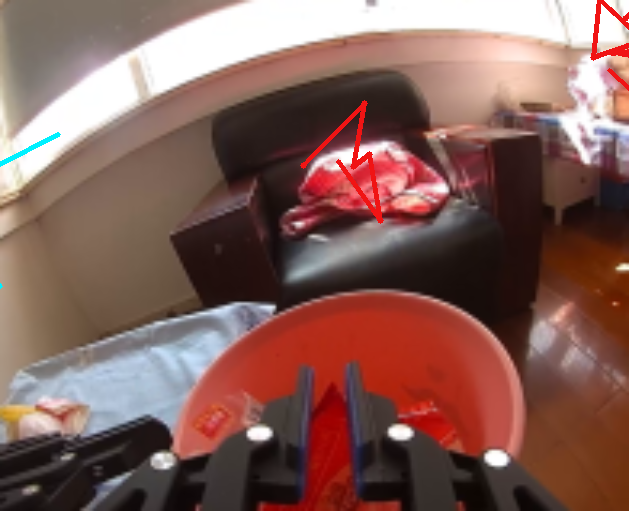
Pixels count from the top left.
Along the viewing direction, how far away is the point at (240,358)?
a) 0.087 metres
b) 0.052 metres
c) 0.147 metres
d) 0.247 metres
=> d
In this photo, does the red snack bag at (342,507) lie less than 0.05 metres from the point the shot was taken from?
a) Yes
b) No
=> b
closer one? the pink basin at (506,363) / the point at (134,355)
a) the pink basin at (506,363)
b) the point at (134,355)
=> a
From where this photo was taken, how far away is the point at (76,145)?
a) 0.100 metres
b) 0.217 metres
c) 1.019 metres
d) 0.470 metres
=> c
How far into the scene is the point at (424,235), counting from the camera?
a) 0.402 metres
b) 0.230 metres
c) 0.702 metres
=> c
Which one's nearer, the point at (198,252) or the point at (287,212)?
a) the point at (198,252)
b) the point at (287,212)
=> a
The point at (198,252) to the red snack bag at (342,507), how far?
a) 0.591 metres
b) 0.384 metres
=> a
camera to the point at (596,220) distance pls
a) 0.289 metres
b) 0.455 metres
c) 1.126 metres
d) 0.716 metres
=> c
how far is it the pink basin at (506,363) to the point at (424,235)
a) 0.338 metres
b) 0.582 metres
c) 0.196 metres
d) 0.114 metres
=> b
